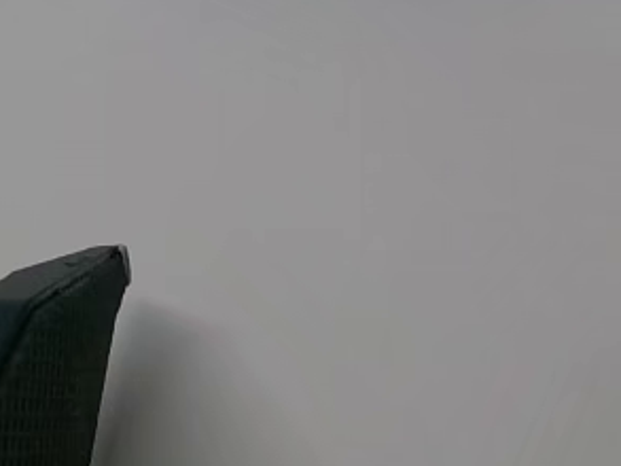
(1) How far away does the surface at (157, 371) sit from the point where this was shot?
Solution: 4.2 inches
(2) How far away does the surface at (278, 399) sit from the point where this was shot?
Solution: 4.0 inches
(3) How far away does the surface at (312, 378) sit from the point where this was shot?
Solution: 4.1 inches
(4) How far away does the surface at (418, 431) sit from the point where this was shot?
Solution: 3.9 inches
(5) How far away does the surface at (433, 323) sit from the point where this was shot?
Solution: 4.3 inches
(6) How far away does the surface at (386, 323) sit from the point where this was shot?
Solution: 4.3 inches
